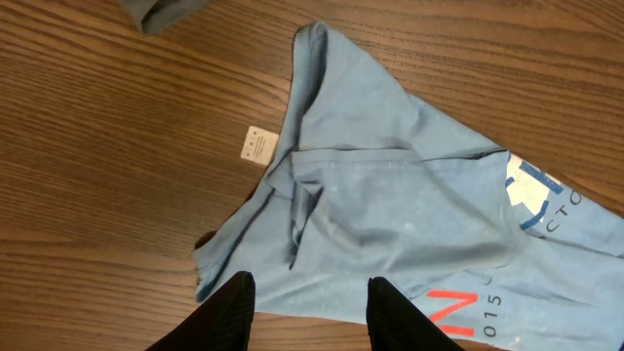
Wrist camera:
Question: How far do I need to slide sideways to line up with the light blue T-shirt located at x=395, y=199? (Unit: metres) Answer in JSON. Use signs: + is right.
Answer: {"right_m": 0.071}

Question: Along the approach direction, how far is the light blue T-shirt located at x=395, y=199 past the fingertips? (Unit: metres) Answer in JSON.
Answer: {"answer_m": 0.167}

